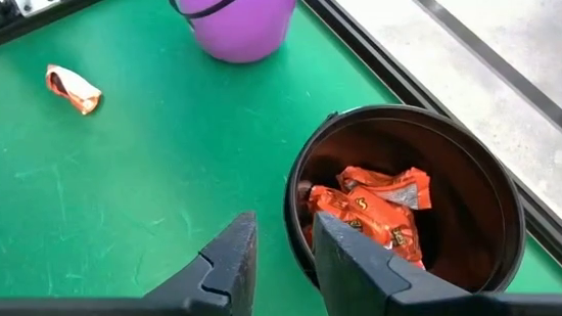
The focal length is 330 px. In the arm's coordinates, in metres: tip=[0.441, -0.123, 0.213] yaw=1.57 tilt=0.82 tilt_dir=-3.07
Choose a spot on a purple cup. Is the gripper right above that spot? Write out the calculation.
Purple cup: pixel (238, 20)
Where the gripper would land: (289, 297)
Offset right in the picture ≈ -0.040 m
Offset up in the picture ≈ 0.238 m
Picture right, in the arm's axes = (cos(yaw), sin(yaw)) = (cos(1.57), sin(1.57)) = (0.001, 1.000)
Picture up, in the arm's axes = (-sin(yaw), cos(yaw)) = (-1.000, 0.001)
Move = offset right · picture right + offset up · picture up = -0.040 · (0.001, 1.000) + 0.238 · (-1.000, 0.001) = (-0.238, -0.040) m
Goal = tip + move = (0.441, -0.123) + (-0.238, -0.040) = (0.203, -0.163) m
Distance to move = √((-0.238)² + (-0.040)²) = 0.241 m
Lined up (within 0.02 m)? 0.241 ≥ 0.02, so no
